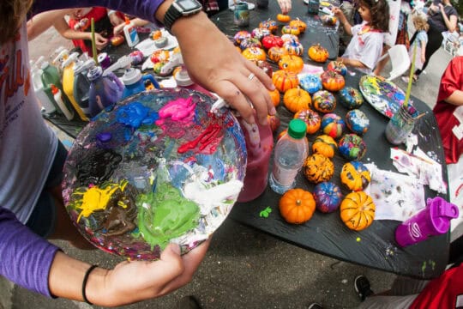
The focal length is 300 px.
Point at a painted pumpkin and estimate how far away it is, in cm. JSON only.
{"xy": [297, 206], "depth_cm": 75.1}
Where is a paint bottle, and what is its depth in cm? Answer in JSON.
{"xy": [255, 159], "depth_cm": 65.7}
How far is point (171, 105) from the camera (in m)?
0.674
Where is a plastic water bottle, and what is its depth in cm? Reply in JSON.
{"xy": [289, 156], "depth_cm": 77.8}
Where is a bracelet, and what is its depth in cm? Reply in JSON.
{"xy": [85, 282], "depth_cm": 43.8}
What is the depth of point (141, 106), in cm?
67.1
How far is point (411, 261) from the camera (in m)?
0.721
